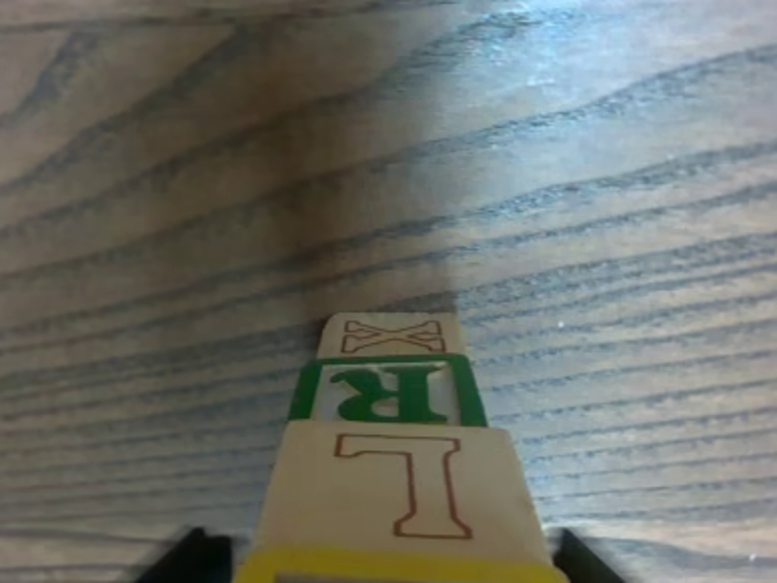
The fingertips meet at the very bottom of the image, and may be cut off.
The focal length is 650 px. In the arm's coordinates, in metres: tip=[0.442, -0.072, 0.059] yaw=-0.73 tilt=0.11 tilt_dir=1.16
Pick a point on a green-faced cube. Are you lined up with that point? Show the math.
Green-faced cube: at (407, 389)
Spot straight below the gripper: (373, 384)
Gap right in the image ≈ 0.006 m
Gap up in the image ≈ 0.022 m
Image right, in the arm's axes = (cos(yaw), sin(yaw)) = (cos(-0.73), sin(-0.73)) = (0.745, -0.667)
Image up, in the arm's axes = (-sin(yaw), cos(yaw)) = (0.667, 0.745)
Move = gap right × image right + gap up × image up = 0.006 × (0.745, -0.667) + 0.022 × (0.667, 0.745) = (0.019, 0.012) m
Goal = tip + move = (0.442, -0.072) + (0.019, 0.012) = (0.461, -0.060) m
Distance to move = √(0.019² + 0.012²) = 0.022 m
Lined up (within 0.02 m)? 0.022 ≥ 0.02, so no
